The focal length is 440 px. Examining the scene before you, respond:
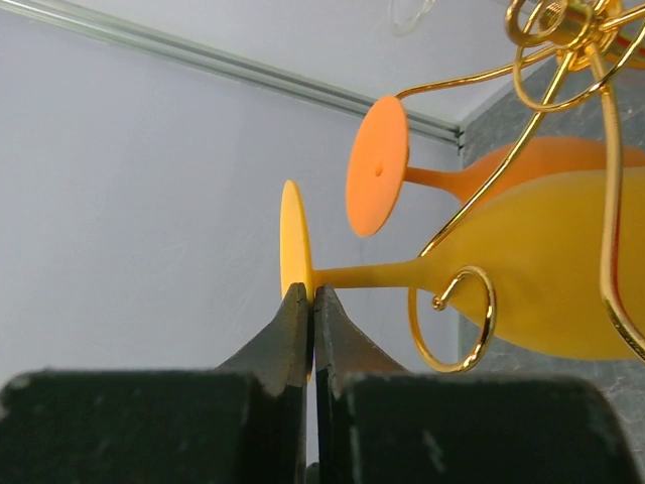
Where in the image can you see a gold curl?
(457, 318)

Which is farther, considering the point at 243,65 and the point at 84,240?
the point at 243,65

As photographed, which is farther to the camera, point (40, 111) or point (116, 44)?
point (116, 44)

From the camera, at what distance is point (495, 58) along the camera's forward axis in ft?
2.25

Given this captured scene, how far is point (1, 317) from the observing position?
565 millimetres

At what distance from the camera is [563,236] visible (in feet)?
0.51

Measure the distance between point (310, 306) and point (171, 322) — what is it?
1.849 ft

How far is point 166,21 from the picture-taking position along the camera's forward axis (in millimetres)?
693

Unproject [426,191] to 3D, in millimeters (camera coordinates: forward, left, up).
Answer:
(842, -201, 98)

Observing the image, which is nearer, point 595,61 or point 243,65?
point 595,61

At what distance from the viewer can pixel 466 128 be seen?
807mm

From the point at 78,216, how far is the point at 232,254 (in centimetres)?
22.9

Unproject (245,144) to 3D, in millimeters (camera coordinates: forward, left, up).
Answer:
(740, 131, 165)

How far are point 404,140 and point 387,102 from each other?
0.116 feet

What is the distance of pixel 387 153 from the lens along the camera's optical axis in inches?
8.76

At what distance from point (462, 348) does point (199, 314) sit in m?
0.41

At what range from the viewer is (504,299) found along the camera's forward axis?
0.527 feet

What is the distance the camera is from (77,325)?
23.34 inches
